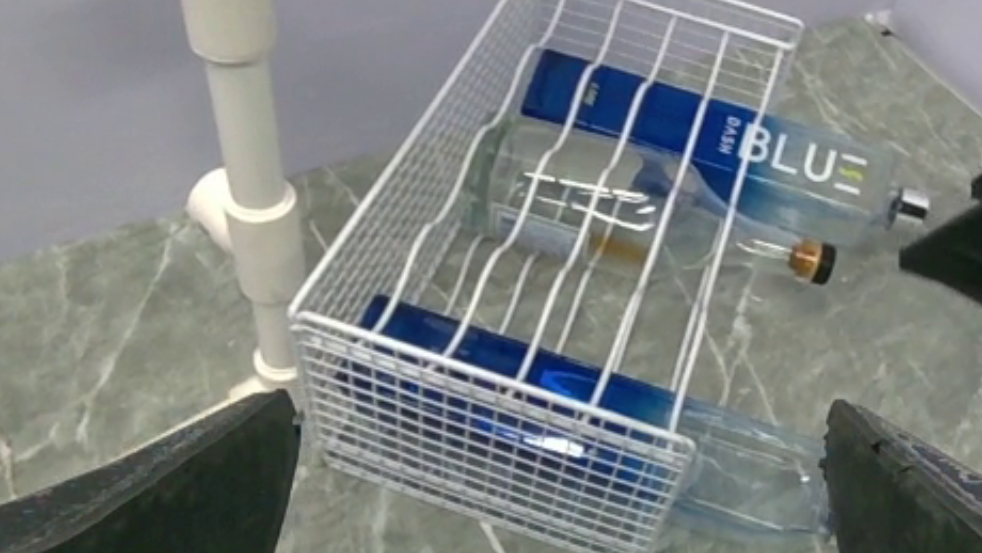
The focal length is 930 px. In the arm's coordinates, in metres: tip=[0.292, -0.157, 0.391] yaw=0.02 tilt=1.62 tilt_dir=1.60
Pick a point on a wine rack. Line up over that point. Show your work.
Wine rack: at (485, 436)
Going straight down, the gripper lands: below the picture
Offset right in the picture ≈ -0.015 m
Offset up in the picture ≈ 0.181 m
Picture right, in the arm's axes = (cos(yaw), sin(yaw)) = (cos(0.02), sin(0.02)) = (1.000, 0.020)
Picture up, in the arm's axes = (-sin(yaw), cos(yaw)) = (-0.020, 1.000)
Move = offset right × picture right + offset up × picture up = -0.015 × (1.000, 0.020) + 0.181 × (-0.020, 1.000) = (-0.019, 0.181) m
Target = tip + move = (0.292, -0.157) + (-0.019, 0.181) = (0.273, 0.024) m
Distance to move = √((-0.019)² + 0.181²) = 0.182 m
Lined up before the move (within 0.02 m)? 0.182 ≥ 0.02, so no
